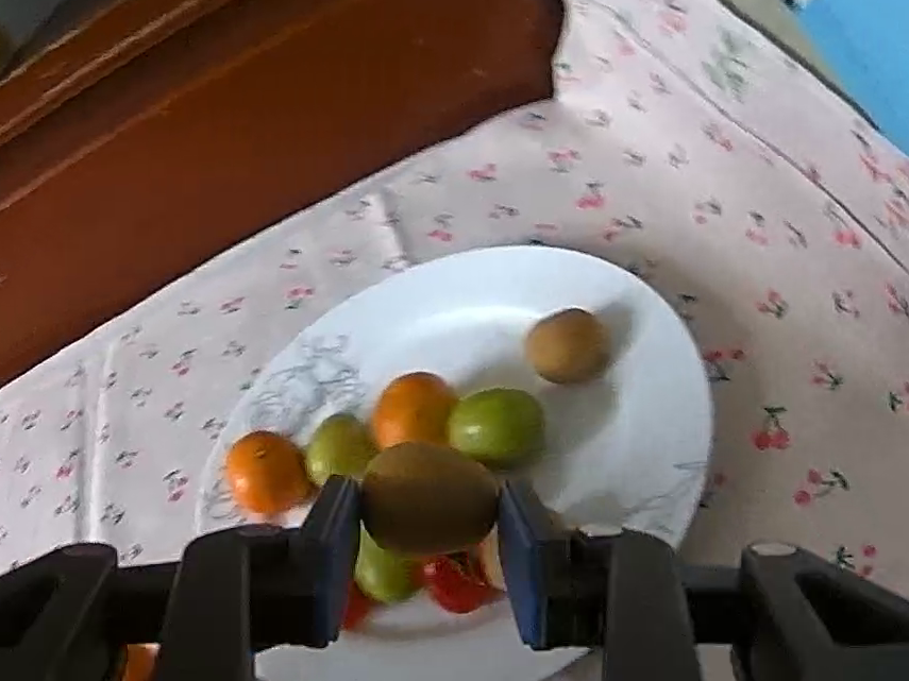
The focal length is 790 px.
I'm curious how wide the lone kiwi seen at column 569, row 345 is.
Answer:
3.2 centimetres.
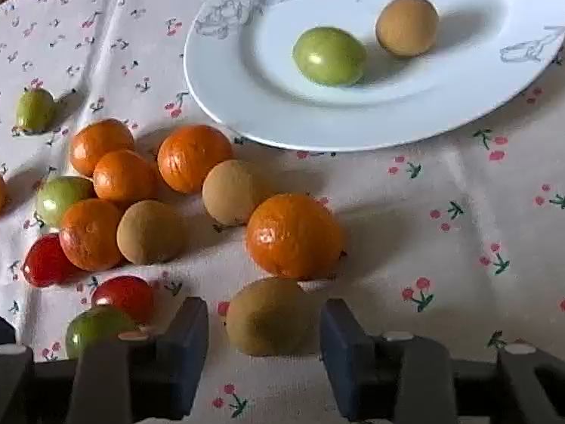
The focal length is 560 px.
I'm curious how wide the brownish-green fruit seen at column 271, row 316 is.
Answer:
2.8 centimetres.
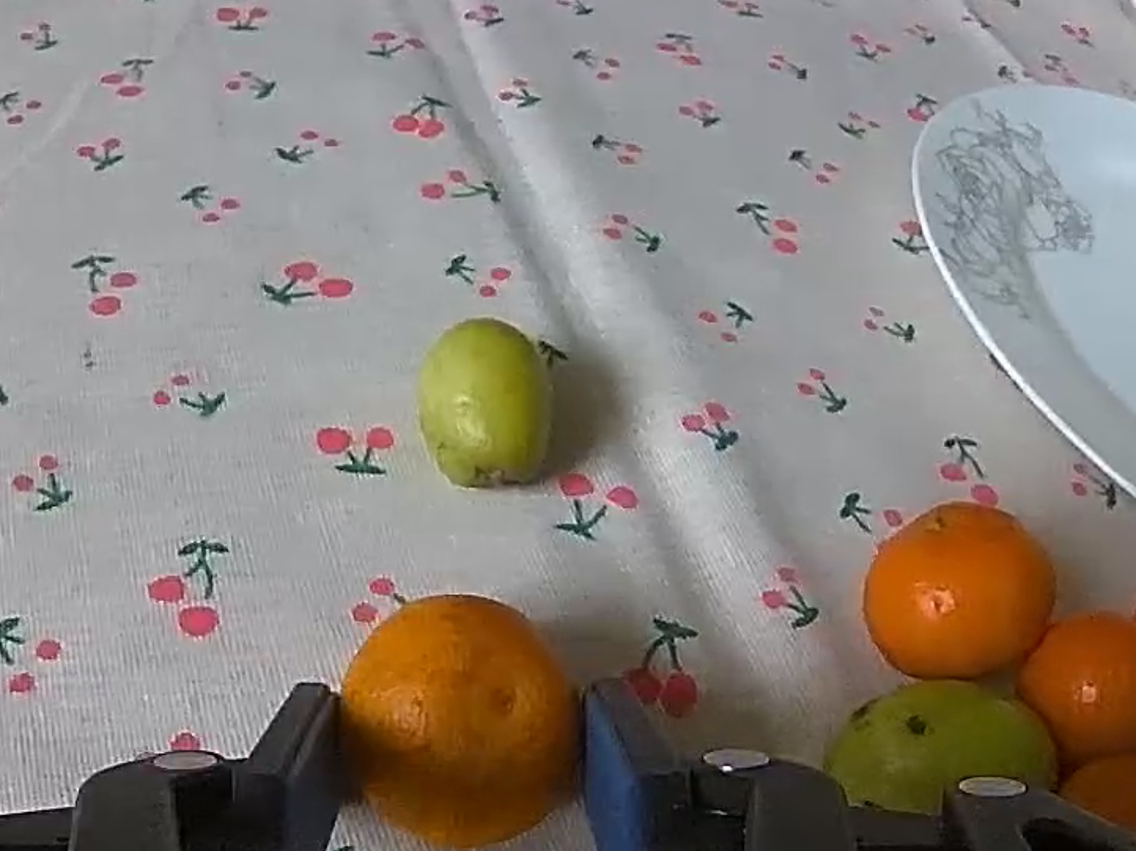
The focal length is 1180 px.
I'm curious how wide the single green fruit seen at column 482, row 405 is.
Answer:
2.4 centimetres.
